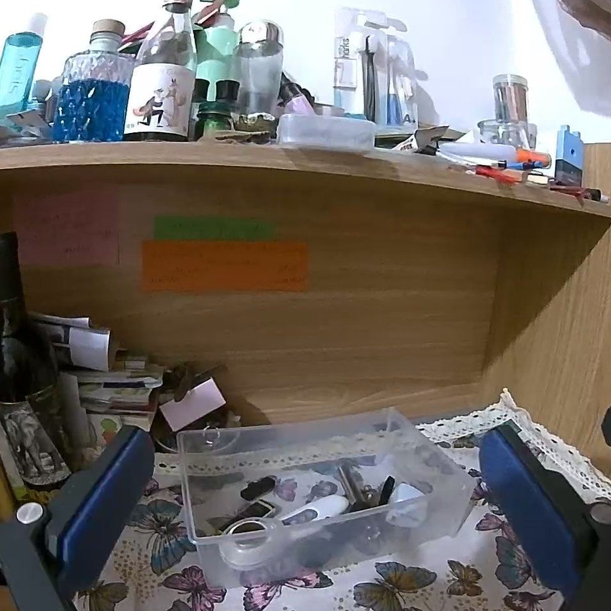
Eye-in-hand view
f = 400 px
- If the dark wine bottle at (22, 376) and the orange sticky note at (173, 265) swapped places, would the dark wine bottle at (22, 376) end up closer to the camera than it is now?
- No.
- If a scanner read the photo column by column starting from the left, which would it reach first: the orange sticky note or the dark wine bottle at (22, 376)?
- The dark wine bottle.
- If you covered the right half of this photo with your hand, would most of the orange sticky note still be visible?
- Yes.
